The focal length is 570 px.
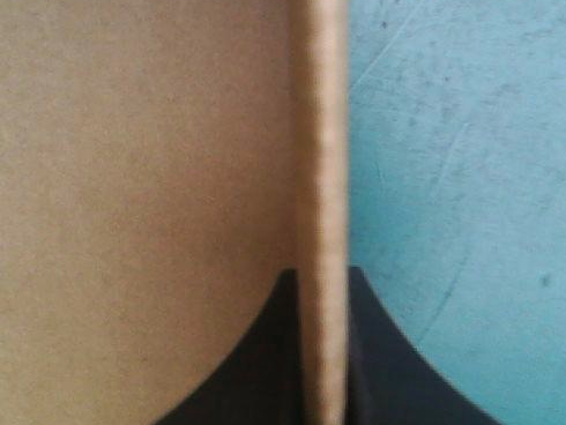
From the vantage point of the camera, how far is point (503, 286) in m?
0.220

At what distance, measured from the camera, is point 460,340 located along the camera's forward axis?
0.738ft

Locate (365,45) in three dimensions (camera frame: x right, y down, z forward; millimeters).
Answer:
(31, -62, 207)

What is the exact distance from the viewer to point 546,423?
228 mm

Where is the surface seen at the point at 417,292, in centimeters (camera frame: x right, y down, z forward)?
(5.2, 3.1, 22.3)

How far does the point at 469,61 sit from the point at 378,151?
4.7 centimetres

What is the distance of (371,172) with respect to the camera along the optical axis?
216mm

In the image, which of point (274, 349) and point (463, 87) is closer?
point (274, 349)

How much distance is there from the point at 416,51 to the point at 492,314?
0.345 feet

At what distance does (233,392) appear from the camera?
7.8 cm

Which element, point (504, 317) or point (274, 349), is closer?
point (274, 349)

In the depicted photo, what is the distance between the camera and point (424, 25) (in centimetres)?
20.4

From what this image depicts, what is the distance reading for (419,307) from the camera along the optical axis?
0.734 ft

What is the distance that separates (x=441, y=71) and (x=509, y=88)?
26 mm

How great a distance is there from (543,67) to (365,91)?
6.6 centimetres

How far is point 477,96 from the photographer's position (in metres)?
0.207

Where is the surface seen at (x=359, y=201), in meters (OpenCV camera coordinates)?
(0.029, -0.004, 0.218)

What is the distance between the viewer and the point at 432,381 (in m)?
0.080

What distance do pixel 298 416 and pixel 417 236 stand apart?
15.6 cm

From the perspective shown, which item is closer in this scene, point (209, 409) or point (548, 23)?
point (209, 409)
